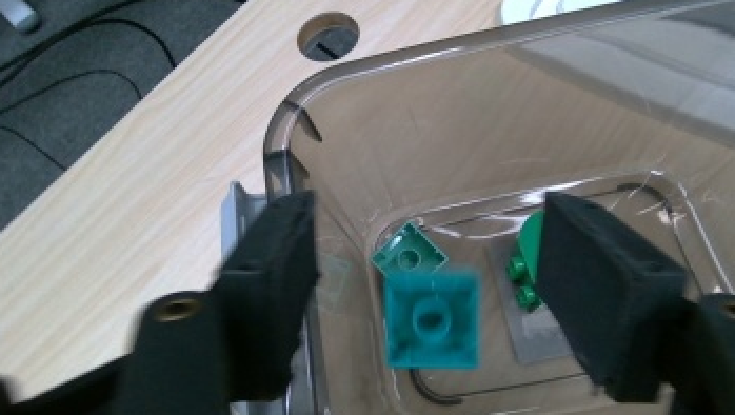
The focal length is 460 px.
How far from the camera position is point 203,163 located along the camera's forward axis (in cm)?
33.4

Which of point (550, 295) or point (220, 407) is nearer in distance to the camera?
point (220, 407)

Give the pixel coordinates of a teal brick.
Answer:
(430, 321)

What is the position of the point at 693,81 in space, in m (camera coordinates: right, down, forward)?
(0.157, -0.061, 0.210)

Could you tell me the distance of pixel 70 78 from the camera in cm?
126.6

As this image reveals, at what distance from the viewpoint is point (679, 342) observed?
68 mm

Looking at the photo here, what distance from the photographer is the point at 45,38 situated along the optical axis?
1336mm

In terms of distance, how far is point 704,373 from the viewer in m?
0.06

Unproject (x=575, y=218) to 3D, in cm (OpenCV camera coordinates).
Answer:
(4.1, 0.2, 8.8)

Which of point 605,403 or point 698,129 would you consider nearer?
point 605,403

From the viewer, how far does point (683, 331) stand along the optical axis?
0.07 m

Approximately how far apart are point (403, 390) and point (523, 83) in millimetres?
173

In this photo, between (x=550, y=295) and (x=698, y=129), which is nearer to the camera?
(x=550, y=295)

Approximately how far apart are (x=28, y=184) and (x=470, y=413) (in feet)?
4.19

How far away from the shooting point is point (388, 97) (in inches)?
7.59

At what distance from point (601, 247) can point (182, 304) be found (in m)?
0.07

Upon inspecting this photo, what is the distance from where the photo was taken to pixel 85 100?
1229 mm

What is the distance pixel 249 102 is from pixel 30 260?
18.6 cm
